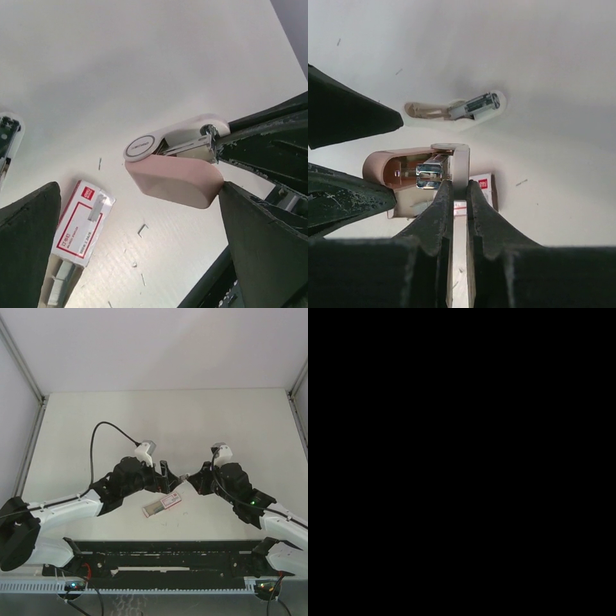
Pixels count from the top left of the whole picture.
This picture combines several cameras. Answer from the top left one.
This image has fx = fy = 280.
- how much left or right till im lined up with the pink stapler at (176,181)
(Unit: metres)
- 0.02 metres right
